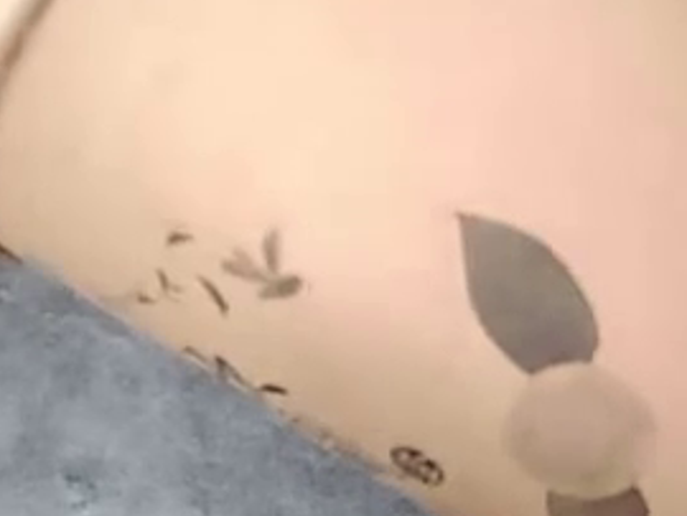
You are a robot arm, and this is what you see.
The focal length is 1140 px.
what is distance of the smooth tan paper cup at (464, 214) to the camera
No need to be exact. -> 10cm
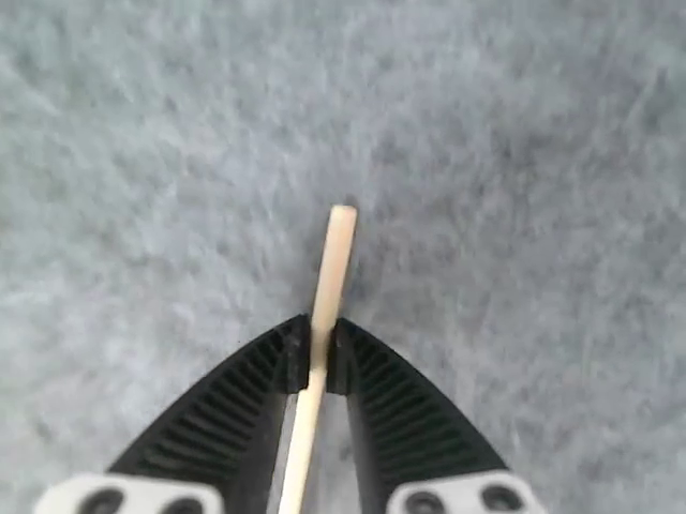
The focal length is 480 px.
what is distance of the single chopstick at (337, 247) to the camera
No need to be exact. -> 11cm
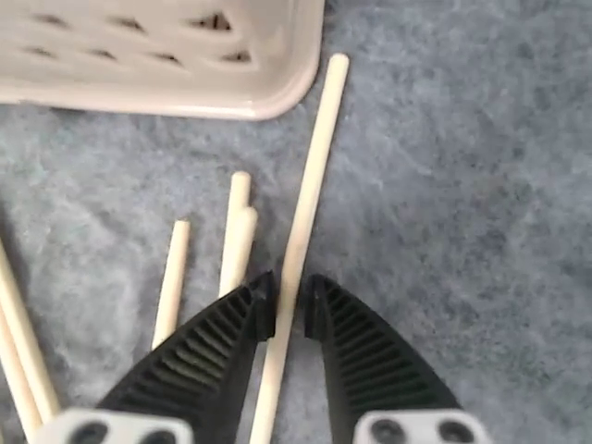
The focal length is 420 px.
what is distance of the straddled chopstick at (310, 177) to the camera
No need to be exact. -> 12cm
